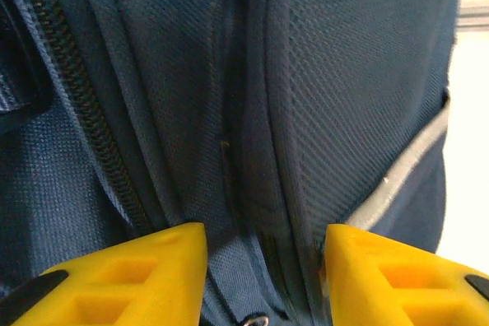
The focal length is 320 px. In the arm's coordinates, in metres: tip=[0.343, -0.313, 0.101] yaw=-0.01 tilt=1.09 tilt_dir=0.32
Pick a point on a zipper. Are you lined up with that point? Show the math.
Zipper: pixel (97, 132)
Where the gripper would land, going straight down: (265, 239)
Gap right in the image ≈ -0.031 m
Gap up in the image ≈ 0.035 m
Image right, in the arm's axes = (cos(yaw), sin(yaw)) = (cos(-0.01), sin(-0.01)) = (1.000, -0.010)
Image up, in the arm's axes = (-sin(yaw), cos(yaw)) = (0.010, 1.000)
Move = gap right × image right + gap up × image up = -0.031 × (1.000, -0.010) + 0.035 × (0.010, 1.000) = (-0.031, 0.035) m
Target = tip + move = (0.343, -0.313) + (-0.031, 0.035) = (0.312, -0.278) m
Length of the move = √((-0.031)² + 0.035²) = 0.047 m
Lined up (within 0.02 m)? 0.047 ≥ 0.02, so no
